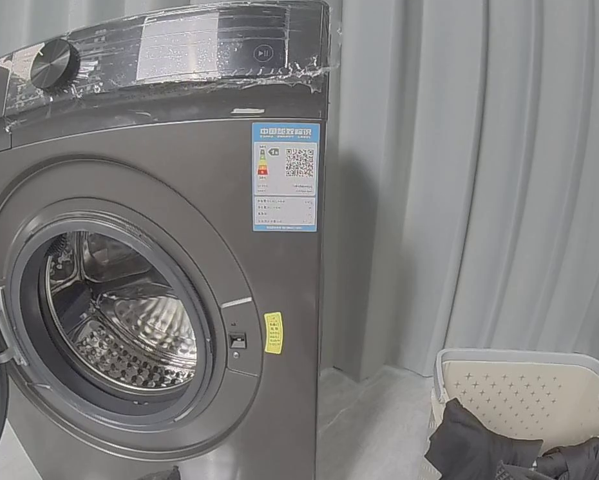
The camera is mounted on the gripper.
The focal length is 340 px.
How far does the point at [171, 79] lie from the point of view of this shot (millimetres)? 318 mm from the camera.
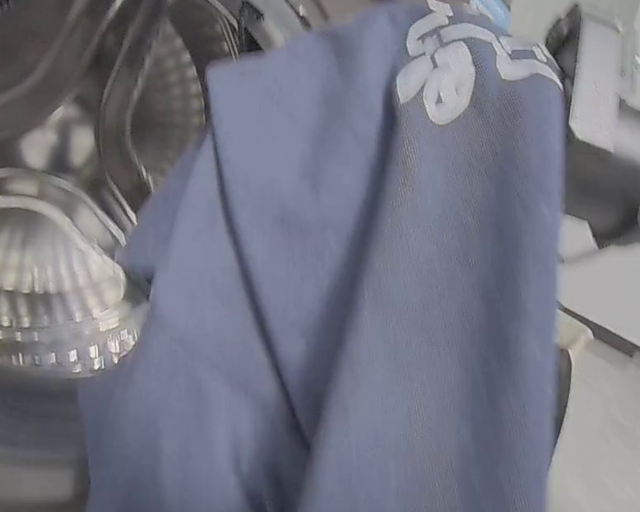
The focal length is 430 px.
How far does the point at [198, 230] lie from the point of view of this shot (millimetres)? 147 mm from the camera.
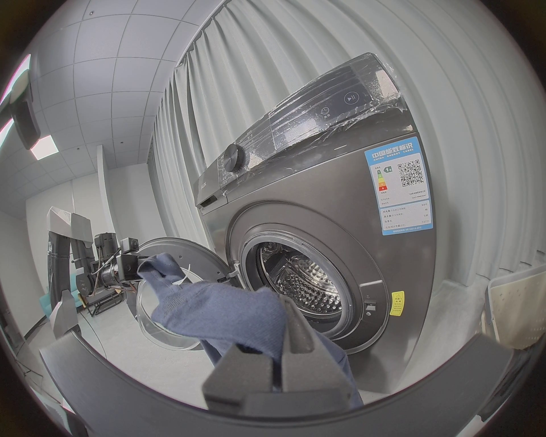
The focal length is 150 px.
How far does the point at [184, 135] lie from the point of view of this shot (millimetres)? 1295 mm from the camera.
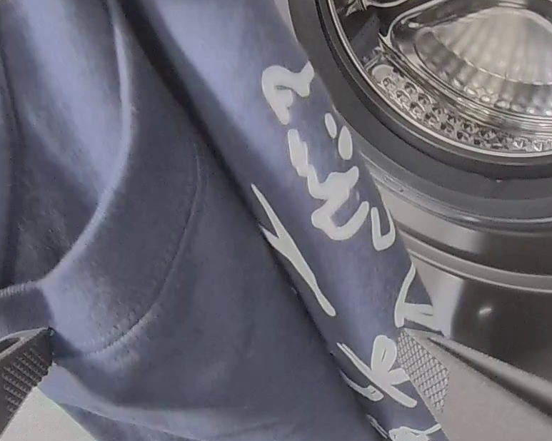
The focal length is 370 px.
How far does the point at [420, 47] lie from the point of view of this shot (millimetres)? 518 mm from the camera.
